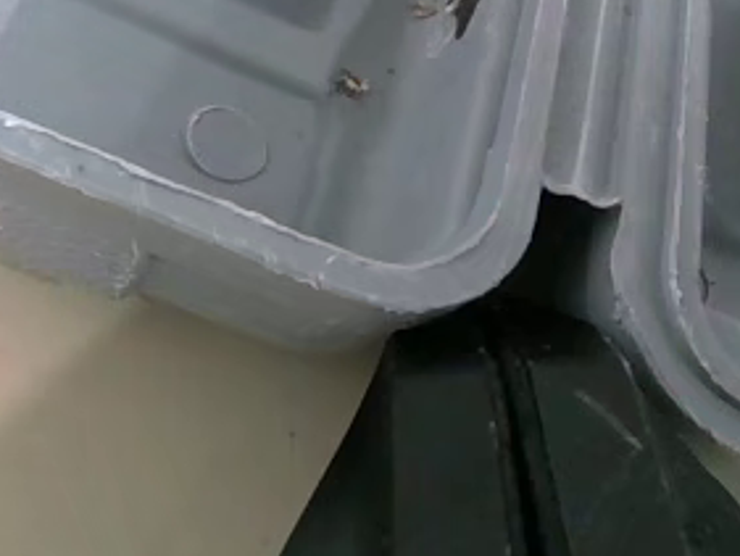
distance from camera to the point at column 722, row 520: 66 mm
Distance (the point at column 722, row 520, the point at column 530, row 254): 31 mm
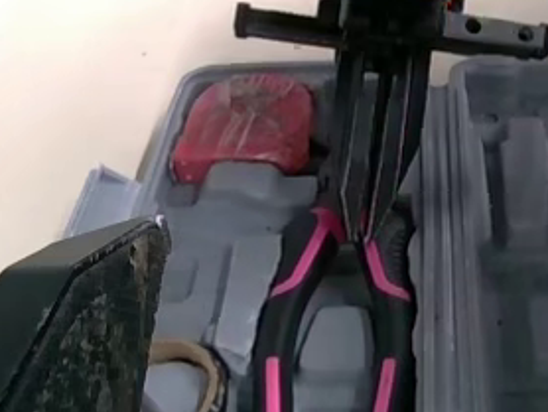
distance from camera to the point at column 470, row 298: 259 mm
Distance (the point at column 91, row 411, the point at column 422, row 280): 205 mm
